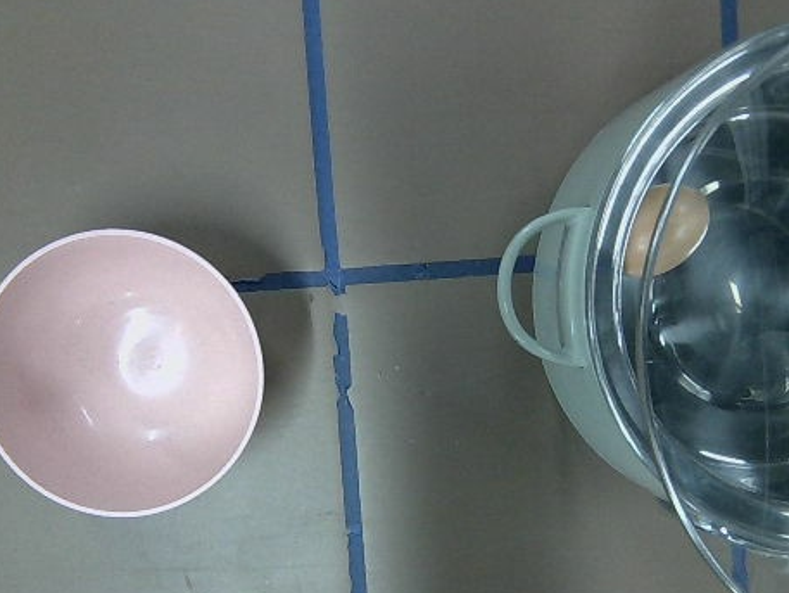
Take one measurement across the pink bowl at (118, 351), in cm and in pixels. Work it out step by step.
Real size: about 14.7 cm
Edge pixels: (119, 230), (119, 516)
Size in pixels = 516 - 230 = 286 px
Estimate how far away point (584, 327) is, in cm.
35.5
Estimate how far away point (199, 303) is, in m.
0.448
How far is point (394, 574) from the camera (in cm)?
49.7
